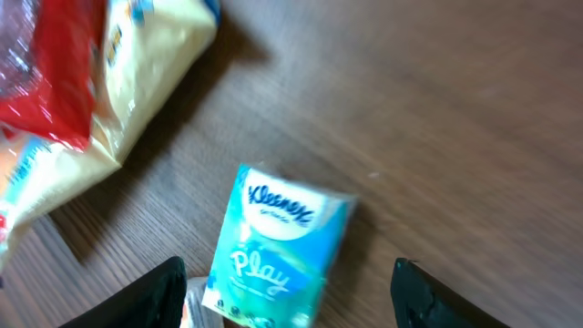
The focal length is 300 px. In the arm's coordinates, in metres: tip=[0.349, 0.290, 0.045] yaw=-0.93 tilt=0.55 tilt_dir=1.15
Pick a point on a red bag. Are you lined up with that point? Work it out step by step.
Red bag: at (47, 103)
Going straight down, the gripper lands at: (307, 251)
Gap right in the image ≈ -0.120 m
Gap up in the image ≈ 0.065 m
Image right, in the arm's axes = (cos(yaw), sin(yaw)) = (cos(-0.93), sin(-0.93)) = (0.598, -0.802)
Image up, in the arm's axes = (-sin(yaw), cos(yaw)) = (0.802, 0.598)
Move = gap right * image right + gap up * image up = -0.120 * (0.598, -0.802) + 0.065 * (0.802, 0.598) = (-0.020, 0.135) m
Target = tip + move = (0.349, 0.290) + (-0.020, 0.135) = (0.329, 0.425) m
Distance to move = sqrt((-0.020)^2 + 0.135^2) = 0.136 m
Lined up (within 0.02 m)? 0.136 >= 0.02, so no
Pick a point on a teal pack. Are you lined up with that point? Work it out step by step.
Teal pack: at (286, 217)
Going straight down, the gripper lands at: (307, 251)
Gap right in the image ≈ -0.008 m
Gap up in the image ≈ 0.014 m
Image right, in the arm's axes = (cos(yaw), sin(yaw)) = (cos(-0.93), sin(-0.93)) = (0.598, -0.802)
Image up, in the arm's axes = (-sin(yaw), cos(yaw)) = (0.802, 0.598)
Move = gap right * image right + gap up * image up = -0.008 * (0.598, -0.802) + 0.014 * (0.802, 0.598) = (0.006, 0.015) m
Target = tip + move = (0.349, 0.290) + (0.006, 0.015) = (0.355, 0.305) m
Distance to move = sqrt(0.006^2 + 0.015^2) = 0.016 m
Lined up (within 0.02 m)? 0.016 < 0.02, so yes
